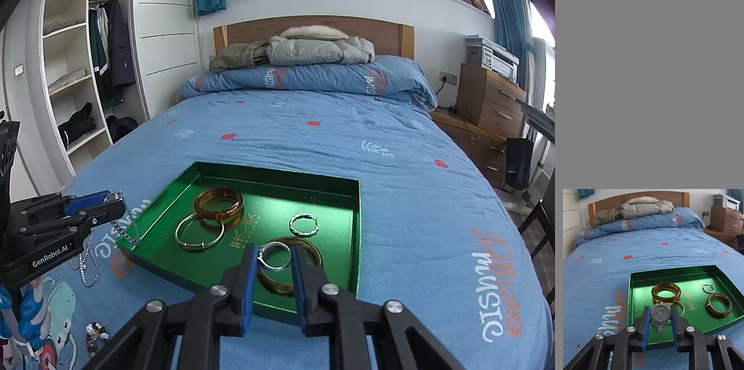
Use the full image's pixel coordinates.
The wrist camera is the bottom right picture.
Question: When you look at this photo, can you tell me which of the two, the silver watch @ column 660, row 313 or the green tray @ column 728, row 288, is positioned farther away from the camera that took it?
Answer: green tray

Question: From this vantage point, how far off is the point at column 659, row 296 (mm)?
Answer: 276

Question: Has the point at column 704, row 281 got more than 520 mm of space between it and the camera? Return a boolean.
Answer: False

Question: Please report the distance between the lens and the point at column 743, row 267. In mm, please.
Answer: 370

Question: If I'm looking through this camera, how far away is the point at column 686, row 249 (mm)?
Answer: 538

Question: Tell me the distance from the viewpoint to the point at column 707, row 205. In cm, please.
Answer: 128.9

